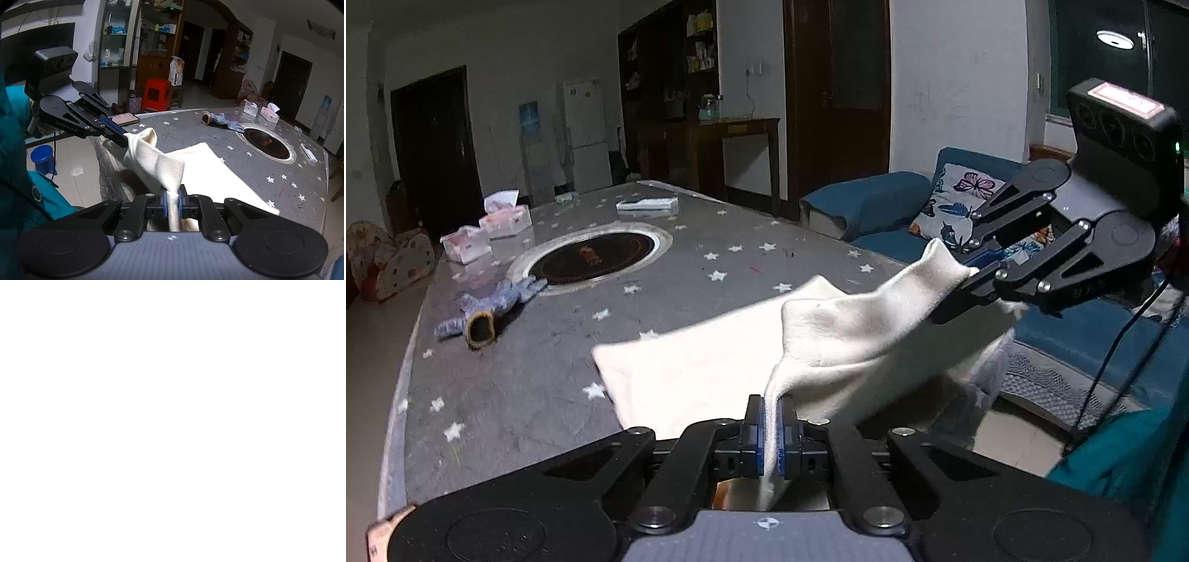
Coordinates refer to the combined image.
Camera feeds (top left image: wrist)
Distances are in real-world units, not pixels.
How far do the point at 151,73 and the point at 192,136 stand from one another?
2.038 metres

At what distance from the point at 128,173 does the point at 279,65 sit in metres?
5.304

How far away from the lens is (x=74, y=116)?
0.181 m

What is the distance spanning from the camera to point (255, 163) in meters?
0.444

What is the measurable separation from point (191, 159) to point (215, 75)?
4216mm

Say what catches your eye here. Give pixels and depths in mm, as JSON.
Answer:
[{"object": "round inset cooktop", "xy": [268, 146], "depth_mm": 566}, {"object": "blue-grey knitted glove", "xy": [223, 120], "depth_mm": 586}]

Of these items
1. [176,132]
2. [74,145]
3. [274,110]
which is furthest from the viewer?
[74,145]

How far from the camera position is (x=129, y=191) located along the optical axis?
0.906 ft

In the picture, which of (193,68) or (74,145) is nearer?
(74,145)

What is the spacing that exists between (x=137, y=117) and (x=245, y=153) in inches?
14.99

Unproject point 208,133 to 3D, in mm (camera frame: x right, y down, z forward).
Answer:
(128, -55, 549)

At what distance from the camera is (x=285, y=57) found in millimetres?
3291

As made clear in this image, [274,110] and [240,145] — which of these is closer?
[240,145]

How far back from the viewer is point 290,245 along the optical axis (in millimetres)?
38

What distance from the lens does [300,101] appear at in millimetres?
3408

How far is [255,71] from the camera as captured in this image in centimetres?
354.6

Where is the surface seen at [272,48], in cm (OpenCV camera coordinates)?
(272.7, -273.2, 302.8)

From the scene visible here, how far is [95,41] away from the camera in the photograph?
140.0cm
